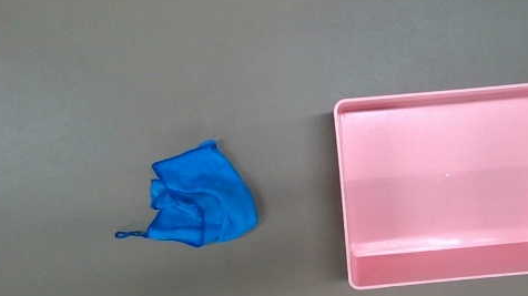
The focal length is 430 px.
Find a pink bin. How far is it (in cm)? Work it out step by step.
Position in the image: (470, 183)
Edges: (466, 90), (483, 276)
Span in pixels = sqrt((483 - 466)**2 + (276 - 90)**2) = 187 px
Real span ~ 24.9 cm
Distance from the camera = focal length * real span / span in pixels = 430 * 24.9 / 187 = 57.3 cm
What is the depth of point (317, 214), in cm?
64.0
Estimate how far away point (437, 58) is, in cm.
59.6
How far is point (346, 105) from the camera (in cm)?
55.2
